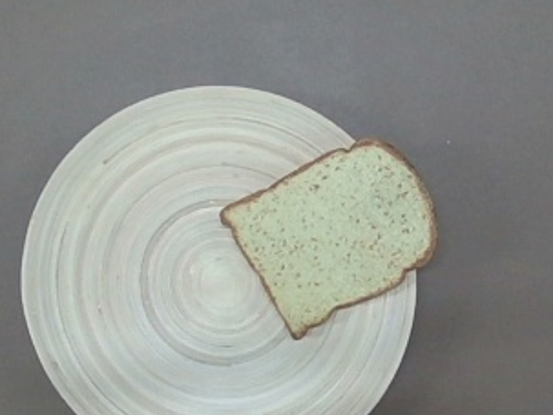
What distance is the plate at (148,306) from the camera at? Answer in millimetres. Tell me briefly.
About 559 mm.

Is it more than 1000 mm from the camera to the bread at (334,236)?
No

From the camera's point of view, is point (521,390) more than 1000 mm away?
No

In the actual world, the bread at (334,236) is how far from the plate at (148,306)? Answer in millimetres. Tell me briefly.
Looks like 160 mm.

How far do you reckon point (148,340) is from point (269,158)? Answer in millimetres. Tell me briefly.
~173 mm

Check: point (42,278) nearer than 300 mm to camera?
No

